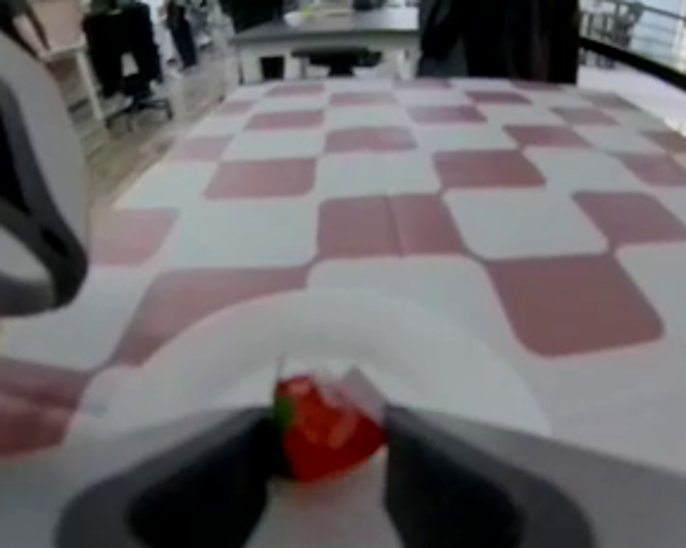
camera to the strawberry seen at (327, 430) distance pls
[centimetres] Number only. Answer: 10.9
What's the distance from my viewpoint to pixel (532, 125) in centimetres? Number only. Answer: 32.5
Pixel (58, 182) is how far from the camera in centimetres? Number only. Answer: 8.2
